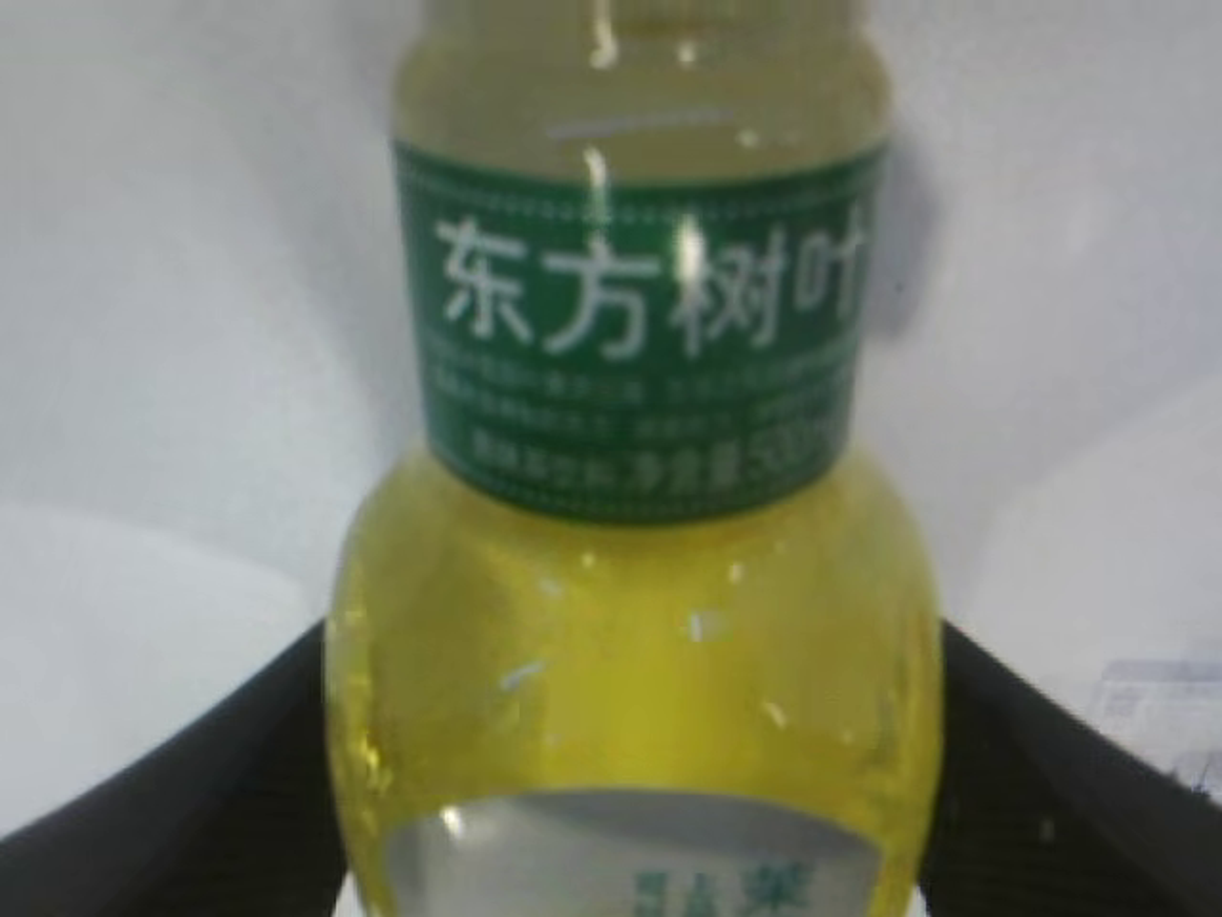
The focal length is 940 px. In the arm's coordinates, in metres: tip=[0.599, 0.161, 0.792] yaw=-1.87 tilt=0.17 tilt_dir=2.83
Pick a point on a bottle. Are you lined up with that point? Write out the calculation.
Bottle: pixel (655, 138)
Where the gripper would land: (628, 552)
Error right in the image ~ 0.003 m
Error up in the image ~ 0.063 m
Image right, in the arm's axes = (cos(yaw), sin(yaw)) = (cos(-1.87), sin(-1.87)) = (-0.295, -0.956)
Image up, in the arm's axes = (-sin(yaw), cos(yaw)) = (0.956, -0.295)
Move = error right * image right + error up * image up = 0.003 * (-0.295, -0.956) + 0.063 * (0.956, -0.295) = (0.059, -0.021) m
New position = tip + move = (0.599, 0.161) + (0.059, -0.021) = (0.658, 0.140) m
Length of the move = sqrt(0.059**2 + (-0.021)**2) = 0.063 m
Lined up (within 0.02 m)? 0.063 >= 0.02, so no
